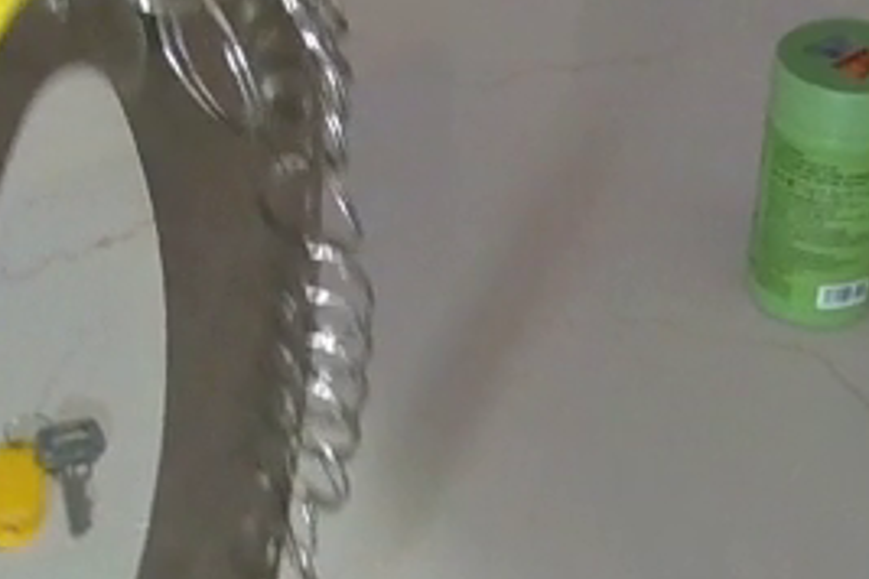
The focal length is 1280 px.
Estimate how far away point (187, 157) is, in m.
0.19
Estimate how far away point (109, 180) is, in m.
0.60
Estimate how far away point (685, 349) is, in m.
0.48
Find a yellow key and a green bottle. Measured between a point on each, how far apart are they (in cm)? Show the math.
Yellow key: pixel (17, 486), depth ~ 45.1 cm
Green bottle: pixel (847, 76), depth ~ 42.2 cm
Gap in the image plane ~ 31.6 cm
Depth gap = 45.1 - 42.2 = 2.9 cm
Straight-line distance = sqrt(gap in the image plane**2 + depth gap**2) = sqrt(31.6**2 + 2.9**2) = 31.7 cm
